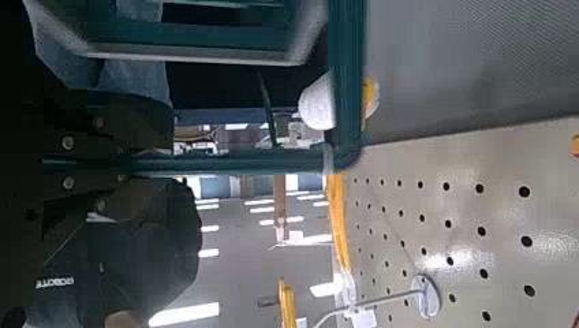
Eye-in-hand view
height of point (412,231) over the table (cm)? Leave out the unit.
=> 2.5
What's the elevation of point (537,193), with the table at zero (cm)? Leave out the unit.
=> 2.5
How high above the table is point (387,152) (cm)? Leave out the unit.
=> 3.0
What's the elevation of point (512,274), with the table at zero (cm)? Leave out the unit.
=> 2.3
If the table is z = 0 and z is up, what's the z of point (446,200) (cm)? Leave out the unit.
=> 2.6
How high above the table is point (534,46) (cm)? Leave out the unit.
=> 0.0
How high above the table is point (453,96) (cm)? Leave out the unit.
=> 0.0
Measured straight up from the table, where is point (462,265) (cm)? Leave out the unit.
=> 2.3
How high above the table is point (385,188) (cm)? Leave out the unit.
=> 2.8
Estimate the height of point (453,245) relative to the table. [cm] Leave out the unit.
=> 2.4
